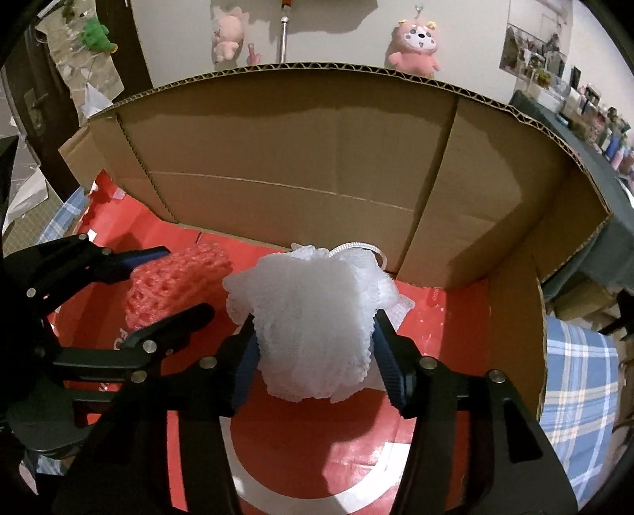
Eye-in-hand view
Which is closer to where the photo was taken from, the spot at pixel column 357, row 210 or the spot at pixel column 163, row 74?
the spot at pixel column 357, row 210

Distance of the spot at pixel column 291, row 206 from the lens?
roughly 15.0 centimeters

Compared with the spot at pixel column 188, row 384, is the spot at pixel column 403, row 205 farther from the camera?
yep

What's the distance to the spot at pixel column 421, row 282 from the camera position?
roughly 16.8 centimeters

